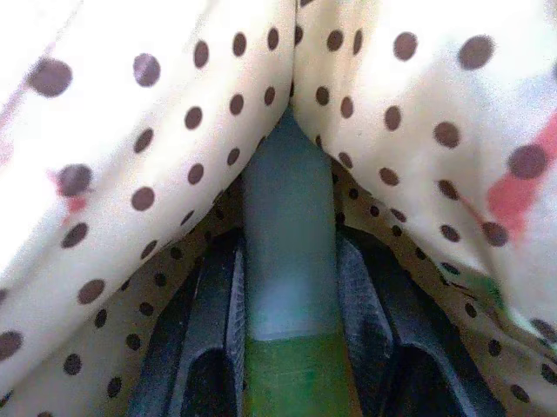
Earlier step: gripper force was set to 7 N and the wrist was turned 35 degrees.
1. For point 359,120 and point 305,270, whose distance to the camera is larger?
point 305,270
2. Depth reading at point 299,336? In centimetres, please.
8.4
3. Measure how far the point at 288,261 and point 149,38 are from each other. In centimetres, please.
5.6
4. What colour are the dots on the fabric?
The dots are dark brown.
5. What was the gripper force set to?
The gripper force was set to 7 N.
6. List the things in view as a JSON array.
["polka-dot fabric", "long grey-blue and green object", "gripper fingers"]
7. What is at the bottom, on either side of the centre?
Gripper fingers
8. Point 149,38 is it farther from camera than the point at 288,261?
no
